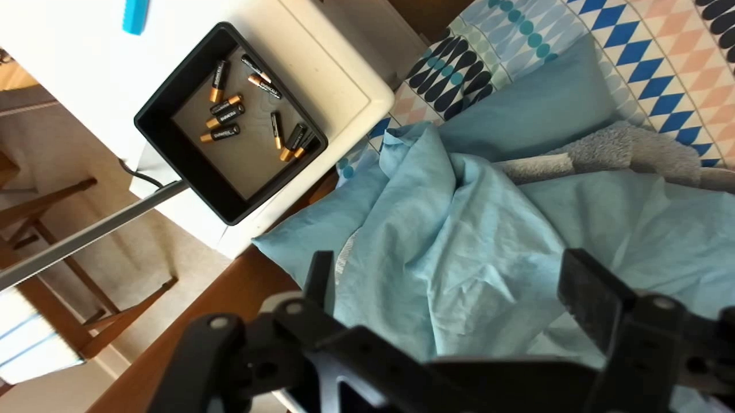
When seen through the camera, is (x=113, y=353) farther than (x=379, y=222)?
Yes

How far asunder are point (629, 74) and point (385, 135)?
28.8 cm

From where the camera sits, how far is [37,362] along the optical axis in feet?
4.524

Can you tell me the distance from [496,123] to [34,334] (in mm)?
1553

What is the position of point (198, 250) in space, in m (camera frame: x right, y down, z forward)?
(-0.749, 0.179, 1.840)

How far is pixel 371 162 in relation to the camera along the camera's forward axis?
531 mm

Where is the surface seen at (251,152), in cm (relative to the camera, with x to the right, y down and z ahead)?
(-15.2, -7.2, 53.7)

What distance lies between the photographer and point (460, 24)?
57.9 centimetres

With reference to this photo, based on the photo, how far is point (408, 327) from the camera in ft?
1.411

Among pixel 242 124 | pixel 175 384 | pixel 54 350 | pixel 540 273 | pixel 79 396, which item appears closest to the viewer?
pixel 175 384

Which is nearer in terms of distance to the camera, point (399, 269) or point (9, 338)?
point (399, 269)

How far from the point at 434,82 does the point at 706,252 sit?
1.227 ft

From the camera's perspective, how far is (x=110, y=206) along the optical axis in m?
1.769

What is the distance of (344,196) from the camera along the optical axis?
497 millimetres

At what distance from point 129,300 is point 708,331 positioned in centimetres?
236.2

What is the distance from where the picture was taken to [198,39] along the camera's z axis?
1.650ft

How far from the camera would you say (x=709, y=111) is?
478 mm

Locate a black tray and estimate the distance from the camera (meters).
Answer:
(192, 172), 0.531 meters
